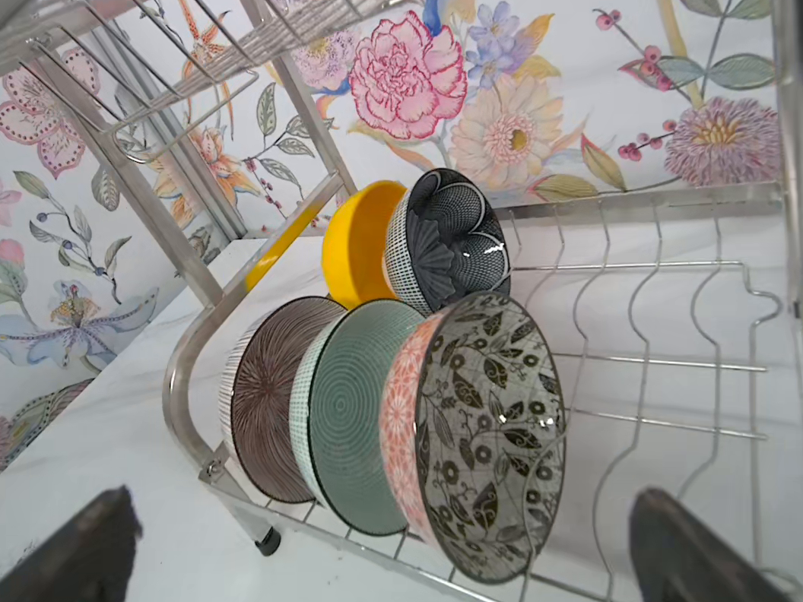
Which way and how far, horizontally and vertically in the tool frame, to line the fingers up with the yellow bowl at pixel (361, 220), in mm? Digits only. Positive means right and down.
(-7, 75)

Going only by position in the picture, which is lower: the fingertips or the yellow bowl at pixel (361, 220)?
the fingertips

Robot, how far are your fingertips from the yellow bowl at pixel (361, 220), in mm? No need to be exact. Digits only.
282

